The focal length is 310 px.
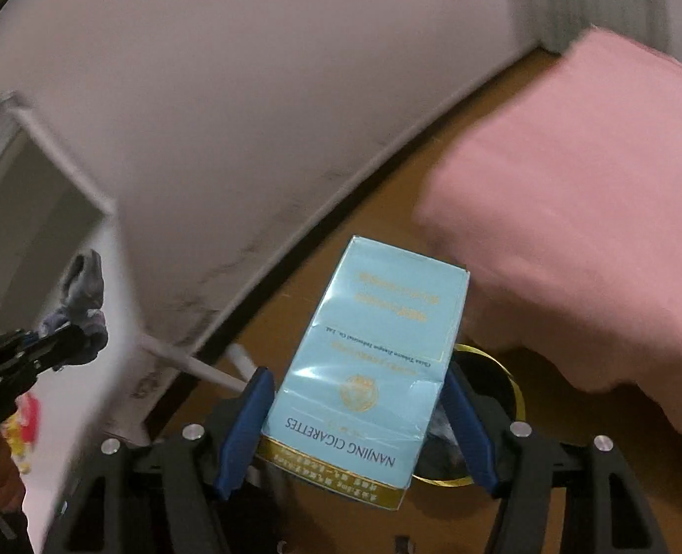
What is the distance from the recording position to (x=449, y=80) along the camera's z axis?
1138mm

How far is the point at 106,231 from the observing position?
38.0 centimetres

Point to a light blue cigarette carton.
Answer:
(370, 358)

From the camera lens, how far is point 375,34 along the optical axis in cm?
80.3

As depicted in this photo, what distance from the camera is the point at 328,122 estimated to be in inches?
35.79

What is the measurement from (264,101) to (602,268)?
2.823 feet

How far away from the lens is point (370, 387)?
3.59 inches

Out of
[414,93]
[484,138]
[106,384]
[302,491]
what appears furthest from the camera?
[414,93]

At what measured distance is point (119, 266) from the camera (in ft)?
1.009

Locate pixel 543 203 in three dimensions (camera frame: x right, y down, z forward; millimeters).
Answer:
(308, -118, 382)

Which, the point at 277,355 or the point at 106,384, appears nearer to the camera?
the point at 106,384

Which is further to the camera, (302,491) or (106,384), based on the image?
(302,491)

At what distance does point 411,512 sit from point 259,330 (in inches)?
29.38

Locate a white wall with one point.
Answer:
(256, 120)

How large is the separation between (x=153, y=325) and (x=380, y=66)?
116.2 centimetres

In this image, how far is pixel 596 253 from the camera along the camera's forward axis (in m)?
0.307

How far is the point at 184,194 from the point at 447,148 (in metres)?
1.036

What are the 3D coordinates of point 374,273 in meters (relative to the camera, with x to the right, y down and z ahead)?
(0.013, -0.001, 0.123)

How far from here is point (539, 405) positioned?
0.566 m

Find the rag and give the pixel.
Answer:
(78, 308)
